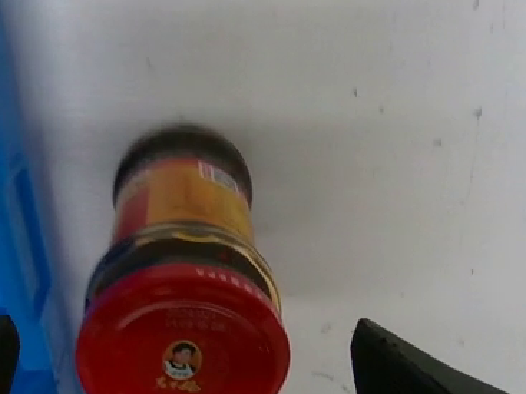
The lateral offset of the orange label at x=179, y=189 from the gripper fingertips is 4 mm to the left.
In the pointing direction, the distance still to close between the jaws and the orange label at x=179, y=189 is 70 mm.
